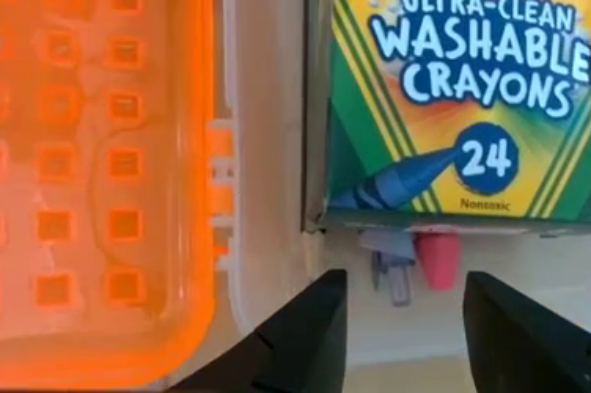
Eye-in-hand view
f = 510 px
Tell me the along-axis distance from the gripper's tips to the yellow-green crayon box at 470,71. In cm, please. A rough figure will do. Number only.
2
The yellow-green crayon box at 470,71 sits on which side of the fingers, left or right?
right
